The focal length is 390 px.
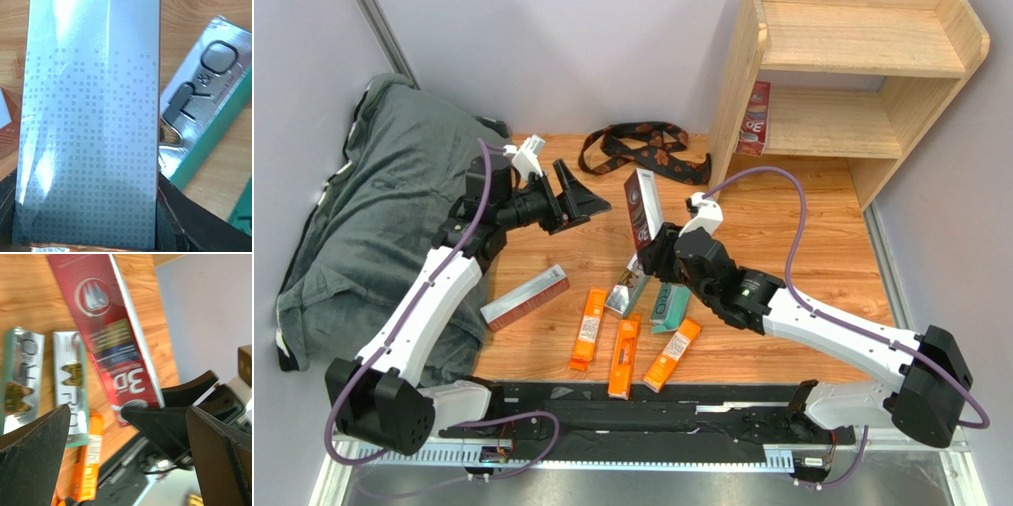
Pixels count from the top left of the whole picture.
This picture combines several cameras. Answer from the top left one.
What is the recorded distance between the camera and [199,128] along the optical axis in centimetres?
29.4

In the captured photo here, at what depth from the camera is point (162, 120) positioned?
12.17 inches

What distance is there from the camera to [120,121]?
4.16 inches

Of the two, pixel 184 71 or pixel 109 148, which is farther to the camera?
pixel 184 71

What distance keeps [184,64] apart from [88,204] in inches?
8.86

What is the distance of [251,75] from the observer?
0.295 metres

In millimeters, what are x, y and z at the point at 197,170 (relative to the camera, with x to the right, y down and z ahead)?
(58, 37, 331)

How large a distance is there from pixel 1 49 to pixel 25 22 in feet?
0.141

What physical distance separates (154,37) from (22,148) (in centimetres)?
4.7

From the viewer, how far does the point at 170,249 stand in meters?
0.090

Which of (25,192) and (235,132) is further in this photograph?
(235,132)

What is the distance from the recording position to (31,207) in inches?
3.99

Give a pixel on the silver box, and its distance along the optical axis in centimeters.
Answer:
(212,92), 29.4 centimeters

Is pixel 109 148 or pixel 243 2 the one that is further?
pixel 243 2

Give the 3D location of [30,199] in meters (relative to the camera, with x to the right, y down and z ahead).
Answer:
(-0.025, 0.019, 0.102)

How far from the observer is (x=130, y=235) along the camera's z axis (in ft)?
0.333

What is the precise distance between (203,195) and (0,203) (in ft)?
0.802

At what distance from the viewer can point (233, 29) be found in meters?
0.297
